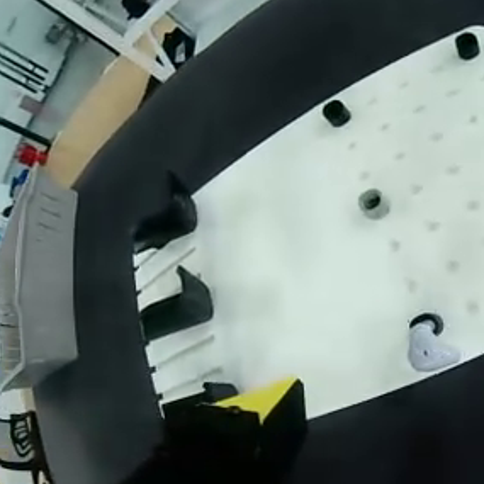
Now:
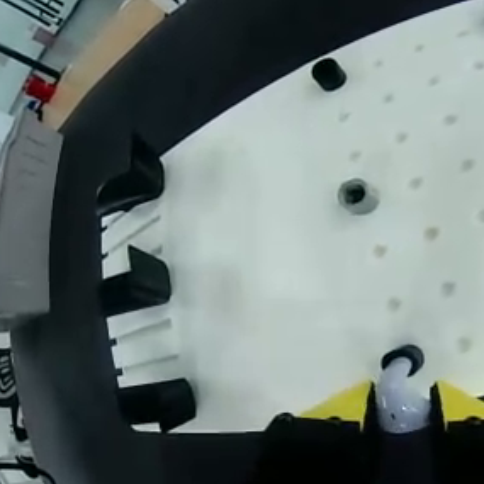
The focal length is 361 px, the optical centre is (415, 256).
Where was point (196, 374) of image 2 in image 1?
[241, 379]
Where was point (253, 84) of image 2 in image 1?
[268, 128]
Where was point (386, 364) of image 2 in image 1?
[413, 325]
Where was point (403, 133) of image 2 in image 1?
[400, 152]
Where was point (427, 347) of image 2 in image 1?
[443, 314]
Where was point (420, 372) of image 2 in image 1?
[443, 332]
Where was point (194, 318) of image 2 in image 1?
[236, 330]
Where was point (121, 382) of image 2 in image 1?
[162, 404]
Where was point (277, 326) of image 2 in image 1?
[315, 321]
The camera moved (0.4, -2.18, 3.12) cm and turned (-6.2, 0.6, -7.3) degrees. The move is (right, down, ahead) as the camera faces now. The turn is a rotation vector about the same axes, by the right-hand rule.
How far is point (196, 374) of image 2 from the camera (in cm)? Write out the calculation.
Match in image 1: (241, 379)
Lens distortion: too large to triangulate
Depth ≈ 14.6 cm
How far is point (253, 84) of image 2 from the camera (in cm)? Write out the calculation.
Match in image 1: (268, 128)
Lens distortion: too large to triangulate
Depth ≈ 16.6 cm
